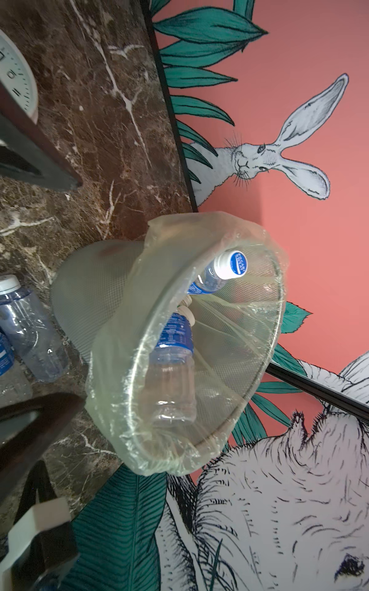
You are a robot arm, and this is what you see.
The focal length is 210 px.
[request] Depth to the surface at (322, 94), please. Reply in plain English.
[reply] The distance between the lens and the surface at (322, 94) is 30.9 centimeters.
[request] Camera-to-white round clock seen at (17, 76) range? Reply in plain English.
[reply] The image puts the white round clock seen at (17, 76) at a depth of 24.0 centimeters.
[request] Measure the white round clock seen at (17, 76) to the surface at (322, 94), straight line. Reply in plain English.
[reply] The Euclidean distance from the white round clock seen at (17, 76) to the surface at (322, 94) measures 38.2 centimeters.
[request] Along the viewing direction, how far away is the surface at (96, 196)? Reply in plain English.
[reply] The range from the camera to the surface at (96, 196) is 37.0 centimeters.
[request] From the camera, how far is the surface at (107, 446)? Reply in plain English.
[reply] The estimated depth of the surface at (107, 446) from the camera is 52.3 centimeters.
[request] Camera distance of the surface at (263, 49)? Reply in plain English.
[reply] The camera sees the surface at (263, 49) at a depth of 31.8 centimeters.
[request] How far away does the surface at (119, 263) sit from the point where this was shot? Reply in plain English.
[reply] The depth of the surface at (119, 263) is 25.0 centimeters.
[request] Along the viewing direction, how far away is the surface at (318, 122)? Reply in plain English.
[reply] The camera sees the surface at (318, 122) at a depth of 33.0 centimeters.
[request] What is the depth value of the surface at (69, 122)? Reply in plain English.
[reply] From the lens, the surface at (69, 122) is about 31.9 centimeters away.
